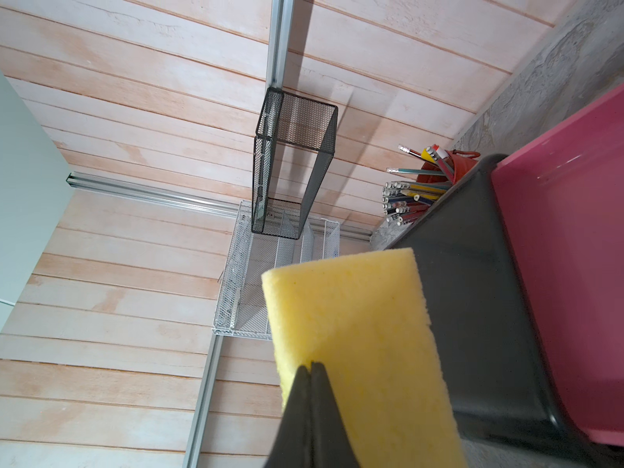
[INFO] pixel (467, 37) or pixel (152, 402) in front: pixel (467, 37)
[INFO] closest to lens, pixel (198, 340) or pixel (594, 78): pixel (594, 78)
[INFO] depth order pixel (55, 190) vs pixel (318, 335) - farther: pixel (55, 190)
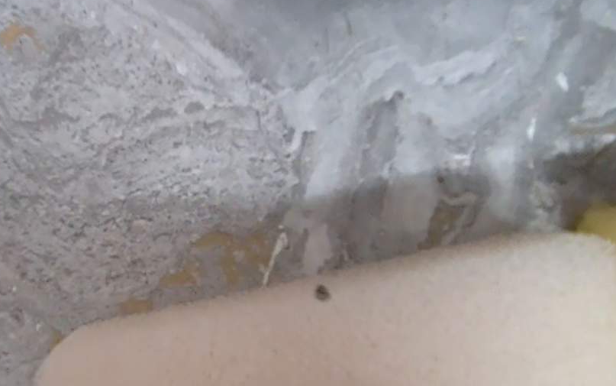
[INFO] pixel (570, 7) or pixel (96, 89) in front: pixel (96, 89)
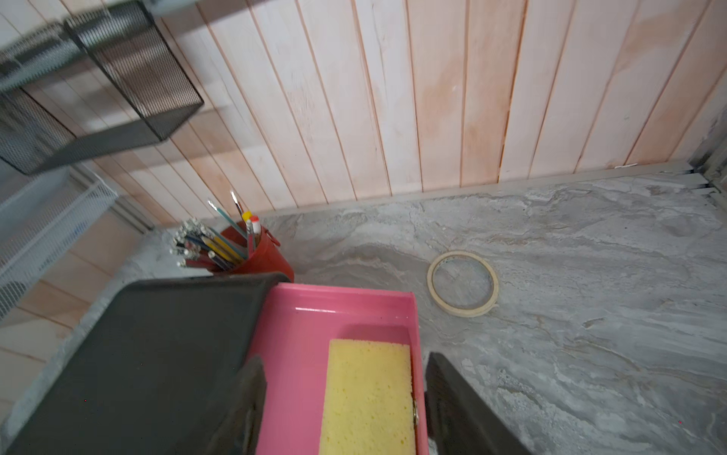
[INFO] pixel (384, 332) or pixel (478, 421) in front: pixel (478, 421)
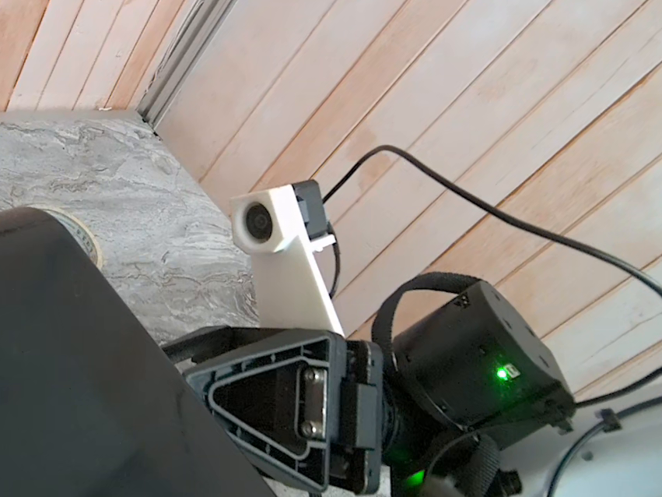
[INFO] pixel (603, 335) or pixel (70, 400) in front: pixel (70, 400)
